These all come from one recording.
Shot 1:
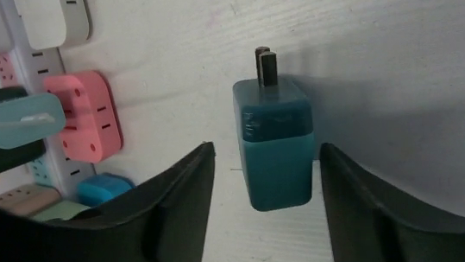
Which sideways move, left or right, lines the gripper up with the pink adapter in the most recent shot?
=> Left.
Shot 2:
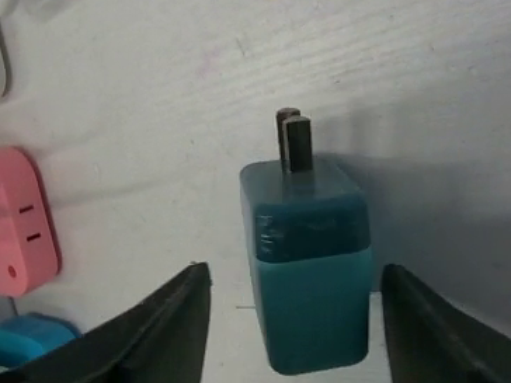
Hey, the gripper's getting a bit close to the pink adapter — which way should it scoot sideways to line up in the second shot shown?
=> Left.
